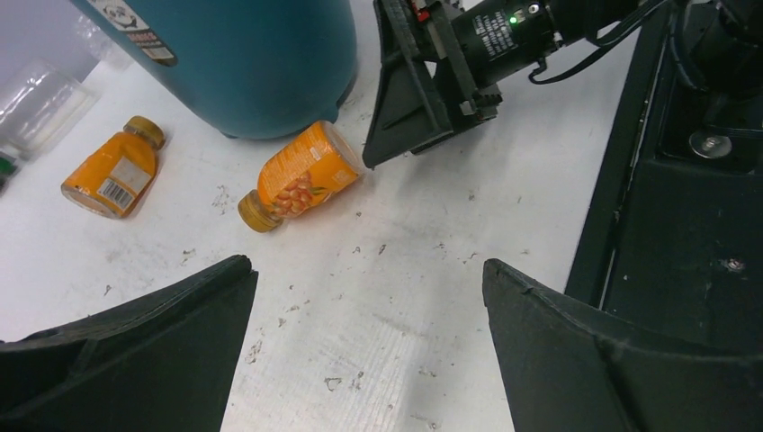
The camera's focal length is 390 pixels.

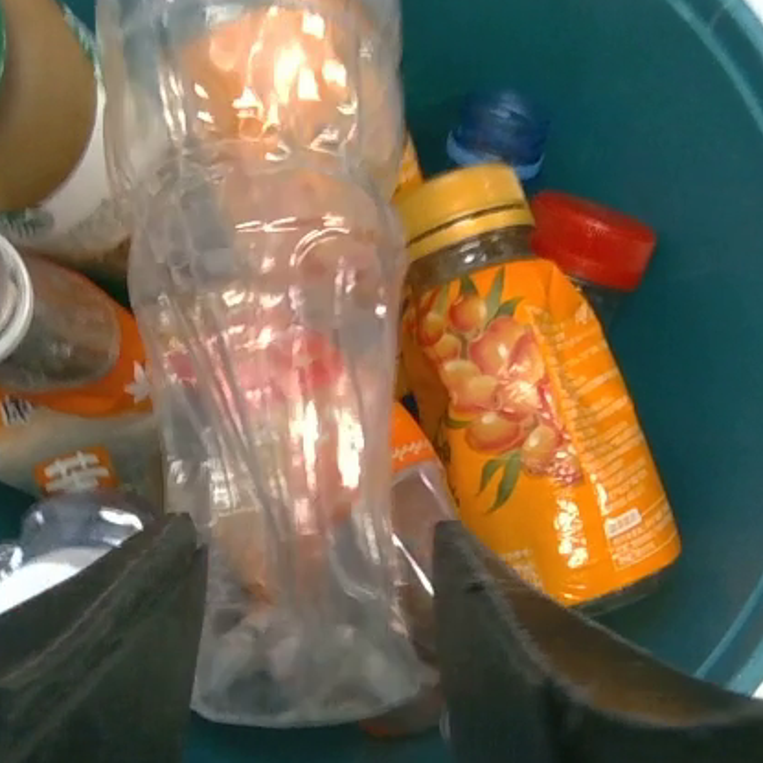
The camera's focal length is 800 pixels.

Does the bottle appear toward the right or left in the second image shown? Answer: Right.
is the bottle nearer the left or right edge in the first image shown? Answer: Left.
